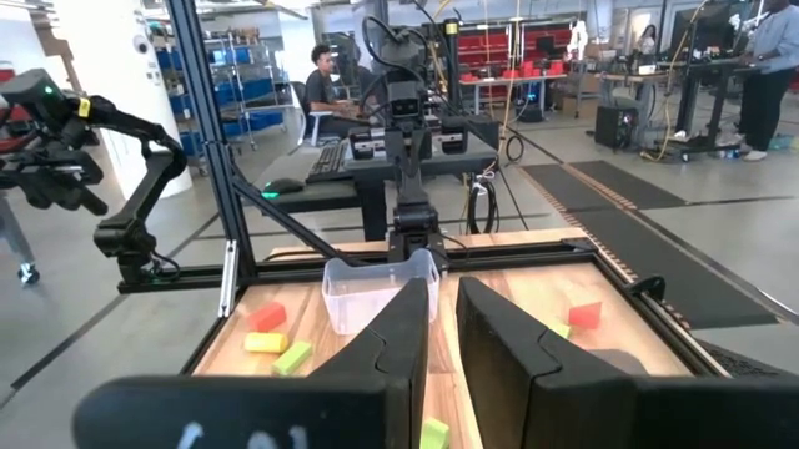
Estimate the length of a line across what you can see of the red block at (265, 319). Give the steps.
Physical size ≈ 6.3 cm
Endpoints: (251, 328), (284, 308)
Apparent size = √((284 − 251)² + (328 − 308)²) = 39 px
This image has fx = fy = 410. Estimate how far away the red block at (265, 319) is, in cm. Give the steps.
Distance from the camera = focal length × physical size ÷ apparent size = 410 × 6.3 ÷ 39 = 66.2 cm
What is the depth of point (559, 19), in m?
4.573
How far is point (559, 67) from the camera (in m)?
4.715
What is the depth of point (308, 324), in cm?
70.5
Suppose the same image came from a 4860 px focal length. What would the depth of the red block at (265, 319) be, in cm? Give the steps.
Distance from the camera = focal length × physical size ÷ apparent size = 4860 × 6.3 ÷ 39 = 785.1 cm
